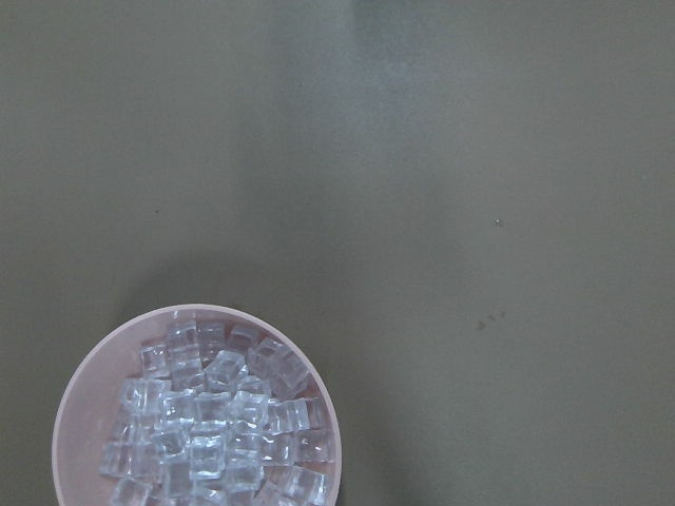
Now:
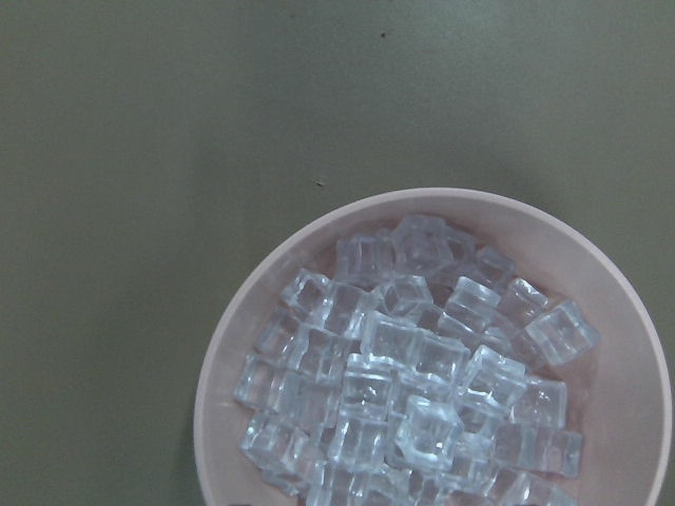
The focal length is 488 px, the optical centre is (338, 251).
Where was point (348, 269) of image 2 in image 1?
[151, 369]
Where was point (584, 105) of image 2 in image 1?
[298, 208]
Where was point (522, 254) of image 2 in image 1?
[250, 325]
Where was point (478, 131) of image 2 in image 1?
[237, 248]
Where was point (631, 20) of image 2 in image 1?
[309, 145]
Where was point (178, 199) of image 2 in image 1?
[68, 357]
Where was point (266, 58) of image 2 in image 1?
[96, 252]
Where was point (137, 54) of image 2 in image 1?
[23, 277]
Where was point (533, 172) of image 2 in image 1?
[280, 261]
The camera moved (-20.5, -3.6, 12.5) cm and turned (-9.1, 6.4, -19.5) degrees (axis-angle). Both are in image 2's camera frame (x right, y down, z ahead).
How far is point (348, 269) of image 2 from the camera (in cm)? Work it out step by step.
Match in image 1: (151, 369)
Lens distortion: small
Without the rotation = (151, 369) rotated by (9.1, -6.4, 19.5) degrees = (73, 214)
Disparity in x = 73 - 348 = -275 px
Pixels from centre = 73 - 338 = -265 px
Depth = (focal length * move right - pixels from centre * move ahead) / disparity = (488 * (-20.5) - (-265) * 12.5) / (-275) = (-10004 - (-3312.5)) / (-275) = -6691.5 / (-275) = 24.3 cm
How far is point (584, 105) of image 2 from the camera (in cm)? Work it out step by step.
Match in image 1: (298, 208)
Lens distortion: small
Without the rotation = (298, 208) rotated by (9.1, -6.4, 19.5) degrees = (272, 107)
Disparity in x = 272 - 584 = -312 px
Pixels from centre = 272 - 338 = -66 px
Depth = (focal length * move right - pixels from centre * move ahead) / disparity = (488 * (-20.5) - (-66) * 12.5) / (-312) = (-10004 - (-825)) / (-312) = -9179 / (-312) = 29.4 cm
